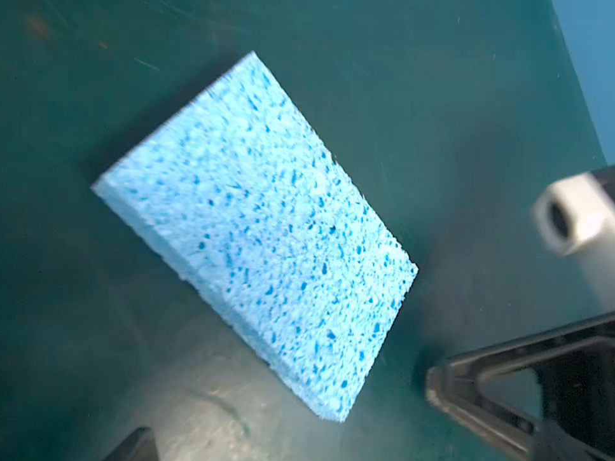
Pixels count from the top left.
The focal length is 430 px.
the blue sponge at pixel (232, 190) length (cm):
12.0
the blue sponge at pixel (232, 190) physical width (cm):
7.6
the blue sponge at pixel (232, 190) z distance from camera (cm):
15.6
